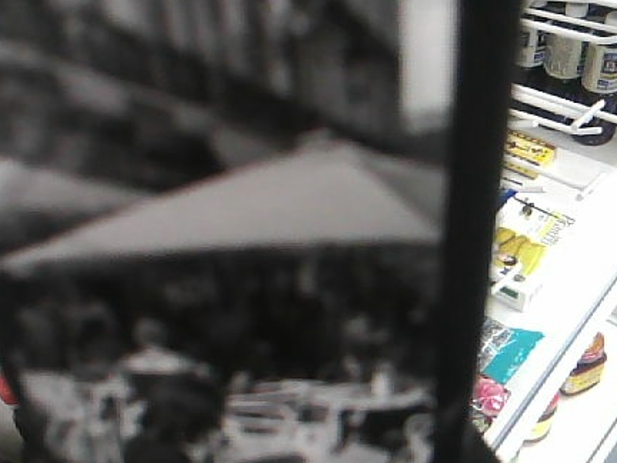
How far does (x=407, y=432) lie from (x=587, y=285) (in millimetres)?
835

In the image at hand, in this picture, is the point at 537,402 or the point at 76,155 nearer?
the point at 76,155

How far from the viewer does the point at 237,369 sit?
0.200ft

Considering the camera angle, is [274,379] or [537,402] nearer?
[274,379]

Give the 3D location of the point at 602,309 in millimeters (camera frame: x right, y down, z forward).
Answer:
(333, 89, 820)

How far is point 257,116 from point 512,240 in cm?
82.7

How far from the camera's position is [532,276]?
0.82 m

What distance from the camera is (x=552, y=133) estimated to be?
1.05 meters

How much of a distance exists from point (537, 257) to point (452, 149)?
81.8 centimetres

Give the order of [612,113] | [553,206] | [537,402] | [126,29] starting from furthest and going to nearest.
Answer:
[612,113], [553,206], [537,402], [126,29]

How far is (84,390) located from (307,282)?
0.88 inches

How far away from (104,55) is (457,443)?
0.160 ft

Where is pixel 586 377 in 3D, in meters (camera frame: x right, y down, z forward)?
(0.393, 0.208, 1.019)

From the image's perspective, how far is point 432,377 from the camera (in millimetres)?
65

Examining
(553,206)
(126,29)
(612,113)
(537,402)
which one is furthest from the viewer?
(612,113)

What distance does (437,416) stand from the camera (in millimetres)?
67

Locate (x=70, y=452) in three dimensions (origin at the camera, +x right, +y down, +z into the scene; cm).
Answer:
(-2.2, 2.1, 6.6)

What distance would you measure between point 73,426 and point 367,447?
2.7cm

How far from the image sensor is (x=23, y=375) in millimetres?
62

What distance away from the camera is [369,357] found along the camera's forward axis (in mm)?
62

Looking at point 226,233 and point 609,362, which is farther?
point 609,362

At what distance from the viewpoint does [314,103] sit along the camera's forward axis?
0.176 feet

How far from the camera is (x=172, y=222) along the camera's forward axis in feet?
0.18
